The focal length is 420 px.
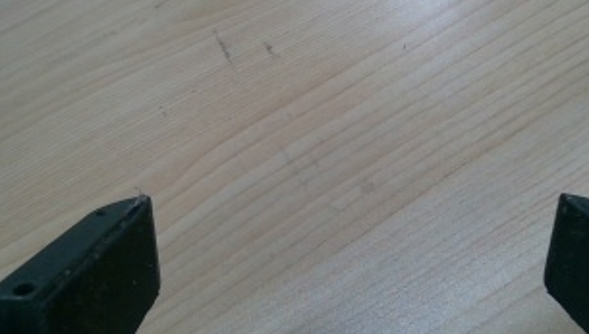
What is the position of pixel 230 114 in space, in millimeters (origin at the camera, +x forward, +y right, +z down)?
(206, -31, -25)

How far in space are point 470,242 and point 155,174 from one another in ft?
0.46

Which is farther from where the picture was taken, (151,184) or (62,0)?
(62,0)

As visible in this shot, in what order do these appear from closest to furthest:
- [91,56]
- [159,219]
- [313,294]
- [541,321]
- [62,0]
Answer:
[541,321], [313,294], [159,219], [91,56], [62,0]

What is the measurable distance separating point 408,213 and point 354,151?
36 millimetres

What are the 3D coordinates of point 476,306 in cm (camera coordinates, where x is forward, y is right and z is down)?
(12.9, 5.8, 4.4)

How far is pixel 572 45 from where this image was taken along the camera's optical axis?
0.572 feet

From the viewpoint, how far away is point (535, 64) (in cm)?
17.4

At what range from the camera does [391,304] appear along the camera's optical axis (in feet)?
0.45

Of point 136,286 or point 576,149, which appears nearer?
point 136,286

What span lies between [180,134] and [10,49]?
17.9 centimetres

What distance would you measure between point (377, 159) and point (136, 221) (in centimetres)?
10.8

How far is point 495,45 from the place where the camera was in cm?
18.6

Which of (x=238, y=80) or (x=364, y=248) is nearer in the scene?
(x=364, y=248)

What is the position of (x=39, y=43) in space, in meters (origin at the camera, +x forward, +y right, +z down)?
(0.292, -0.173, -0.084)

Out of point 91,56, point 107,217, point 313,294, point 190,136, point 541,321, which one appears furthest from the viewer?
point 91,56

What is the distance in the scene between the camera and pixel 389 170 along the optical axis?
6.51 inches

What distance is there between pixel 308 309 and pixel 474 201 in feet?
0.23

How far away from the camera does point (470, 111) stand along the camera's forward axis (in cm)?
17.0

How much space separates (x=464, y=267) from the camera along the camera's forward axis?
0.449 ft

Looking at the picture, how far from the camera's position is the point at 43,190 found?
21.2 cm

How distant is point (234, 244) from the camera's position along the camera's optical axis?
16.6 cm

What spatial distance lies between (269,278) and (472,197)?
0.262 feet
